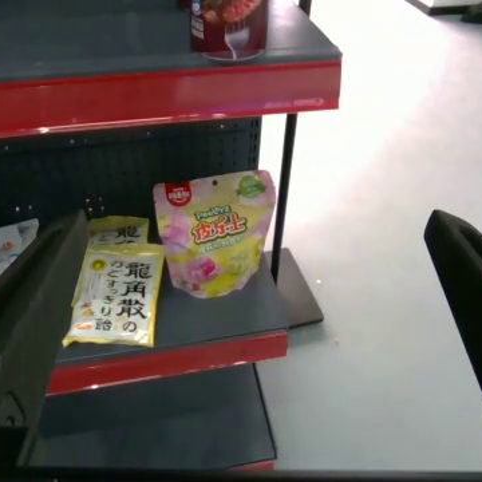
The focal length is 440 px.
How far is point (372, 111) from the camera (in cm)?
219.0
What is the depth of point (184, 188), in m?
0.605
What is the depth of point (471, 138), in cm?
205.2
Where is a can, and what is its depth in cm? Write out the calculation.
Pixel: (226, 20)
Opposite edges: (190, 30), (267, 30)
Apparent size = 267 - 190 = 77 px
Physical size: about 6.1 cm
Distance from the camera = focal length * physical size / apparent size = 440 * 6.1 / 77 = 34.9 cm
